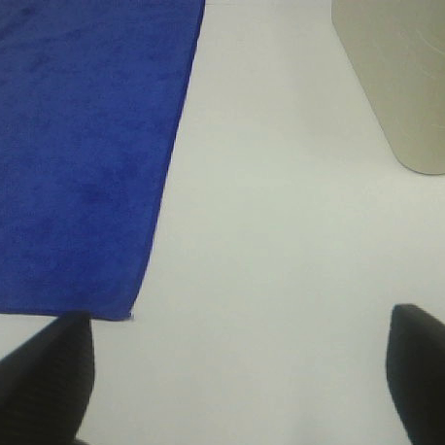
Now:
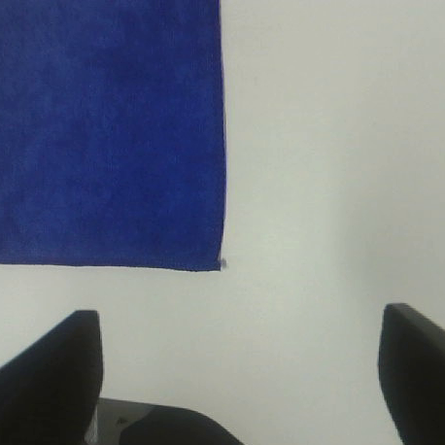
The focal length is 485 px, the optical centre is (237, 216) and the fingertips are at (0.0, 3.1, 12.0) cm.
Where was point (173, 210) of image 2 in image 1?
[103, 278]
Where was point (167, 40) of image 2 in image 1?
[129, 185]
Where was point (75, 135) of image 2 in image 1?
[43, 227]
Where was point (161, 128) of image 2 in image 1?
[110, 230]
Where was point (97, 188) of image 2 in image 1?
[46, 261]
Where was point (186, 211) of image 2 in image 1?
[113, 280]
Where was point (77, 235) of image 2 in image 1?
[15, 291]
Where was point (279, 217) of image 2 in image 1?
[180, 289]
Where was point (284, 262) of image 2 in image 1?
[179, 318]
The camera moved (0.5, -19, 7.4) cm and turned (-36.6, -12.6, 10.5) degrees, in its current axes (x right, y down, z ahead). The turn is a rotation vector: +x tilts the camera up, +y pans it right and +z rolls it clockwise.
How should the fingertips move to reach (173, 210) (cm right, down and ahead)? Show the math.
Match in image 1: (103, 278)
Lens distortion: small
With the camera's turn undone = (103, 278) rotated by (36.6, 12.6, -10.5) degrees = (190, -35)
Shift in y = -35 - 210 = -245 px
Pixels from centre = -35 - 216 = -251 px
Depth = (focal length * move down - pixels from centre * move ahead) / shift = (485 * (-19) - (-251) * 7.4) / (-245) = (-9215 - (-1857.4)) / (-245) = -7357.6 / (-245) = 30.0 cm
Right of the camera = (x - centre x) * depth / focal length = (173 - 237) * 30.0 / 485 = -4.0 cm
Down from the camera = (y - centre y) * depth / focal length = (210 - 216) * 30.0 / 485 = -0.4 cm
From the fingertips = (right, down, depth) - fingertips = (-4.0, -0.4, 30.0) - (0.0, 3.1, 12.0) = (-4.0, -3.5, 18.0) cm
Is that point where the fingertips would close? no
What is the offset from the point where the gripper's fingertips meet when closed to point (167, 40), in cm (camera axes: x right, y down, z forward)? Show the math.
Match in image 1: (129, 185)
Lens distortion: small
With the camera's turn undone = (129, 185) rotated by (36.6, 12.6, -10.5) degrees = (187, -168)
Shift in y = -168 - 40 = -208 px
Pixels from centre = -168 - 216 = -384 px
Depth = (focal length * move down - pixels from centre * move ahead) / shift = (485 * (-19) - (-384) * 7.4) / (-208) = (-9215 - (-2841.6)) / (-208) = -6373.4 / (-208) = 30.6 cm
Right of the camera = (x - centre x) * depth / focal length = (167 - 237) * 30.6 / 485 = -4.4 cm
Down from the camera = (y - centre y) * depth / focal length = (40 - 216) * 30.6 / 485 = -11.1 cm
From the fingertips = (right, down, depth) - fingertips = (-4.4, -11.1, 30.6) - (0.0, 3.1, 12.0) = (-4.4, -14.2, 18.6) cm
Is that point where the fingertips would close? no
